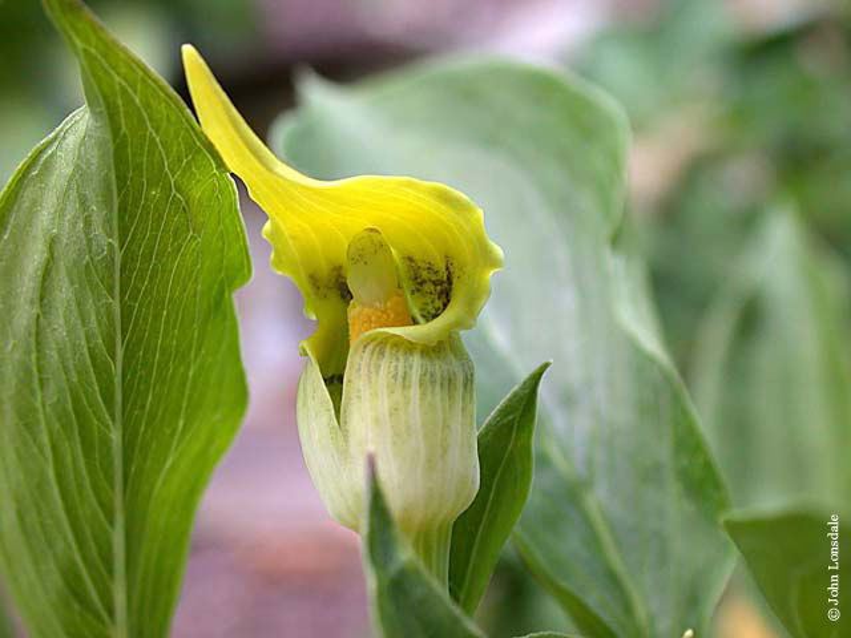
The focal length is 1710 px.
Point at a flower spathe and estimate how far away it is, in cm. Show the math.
Location: (371, 322)
Edge pixels: (188, 47), (439, 569)
Size in pixels = sqrt((439 - 188)^2 + (569 - 47)^2) = 579 px
Physical size ≈ 4.6 cm
Depth = focal length * physical size / size in pixels = 1710 * 4.6 / 579 = 13.6 cm
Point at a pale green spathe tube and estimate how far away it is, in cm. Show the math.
Location: (399, 436)
Edge pixels: (370, 332), (442, 580)
Size in pixels = sqrt((442 - 370)^2 + (580 - 332)^2) = 258 px
Physical size ≈ 2.0 cm
Depth = focal length * physical size / size in pixels = 1710 * 2.0 / 258 = 13.3 cm
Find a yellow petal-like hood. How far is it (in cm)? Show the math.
Location: (341, 215)
Edge pixels: (184, 64), (476, 314)
Size in pixels = sqrt((476 - 184)^2 + (314 - 64)^2) = 384 px
Physical size ≈ 3.1 cm
Depth = focal length * physical size / size in pixels = 1710 * 3.1 / 384 = 13.8 cm
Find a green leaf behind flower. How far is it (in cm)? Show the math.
Location: (495, 491)
Edge pixels: (463, 608), (540, 366)
Size in pixels = sqrt((540 - 463)^2 + (608 - 366)^2) = 254 px
Physical size ≈ 2.1 cm
Depth = focal length * physical size / size in pixels = 1710 * 2.1 / 254 = 14.1 cm
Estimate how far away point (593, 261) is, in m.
0.186
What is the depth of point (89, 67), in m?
0.130
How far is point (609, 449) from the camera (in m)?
0.179
